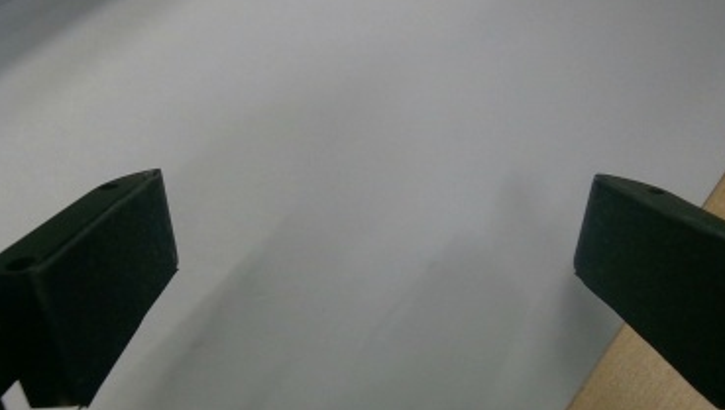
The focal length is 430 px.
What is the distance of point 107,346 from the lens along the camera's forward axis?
0.066m

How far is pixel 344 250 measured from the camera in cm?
12.1

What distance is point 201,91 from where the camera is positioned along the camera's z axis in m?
0.146

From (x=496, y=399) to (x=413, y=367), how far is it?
0.068ft

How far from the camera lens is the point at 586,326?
0.366 ft

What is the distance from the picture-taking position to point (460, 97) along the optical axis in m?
0.143

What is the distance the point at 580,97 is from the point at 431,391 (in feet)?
0.342

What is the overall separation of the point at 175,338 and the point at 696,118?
169 millimetres

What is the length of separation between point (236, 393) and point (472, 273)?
69 mm

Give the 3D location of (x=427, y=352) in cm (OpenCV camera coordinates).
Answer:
(1.6, 3.7, 10.9)

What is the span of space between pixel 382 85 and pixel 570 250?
0.078 metres

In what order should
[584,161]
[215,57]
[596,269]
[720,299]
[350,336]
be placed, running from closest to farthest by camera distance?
[720,299], [596,269], [350,336], [584,161], [215,57]

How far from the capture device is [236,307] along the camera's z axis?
0.377ft

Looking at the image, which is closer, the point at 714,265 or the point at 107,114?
the point at 714,265

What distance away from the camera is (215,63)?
151 millimetres

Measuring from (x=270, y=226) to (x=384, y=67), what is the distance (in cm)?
6.9

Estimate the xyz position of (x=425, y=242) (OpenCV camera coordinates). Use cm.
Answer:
(1.8, 1.0, 12.2)

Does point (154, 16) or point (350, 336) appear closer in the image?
point (350, 336)

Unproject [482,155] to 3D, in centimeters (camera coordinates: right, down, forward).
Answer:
(3.7, -1.5, 13.3)

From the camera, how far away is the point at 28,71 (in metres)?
0.152

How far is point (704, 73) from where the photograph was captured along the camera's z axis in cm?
14.4

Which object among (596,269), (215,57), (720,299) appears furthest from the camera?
(215,57)
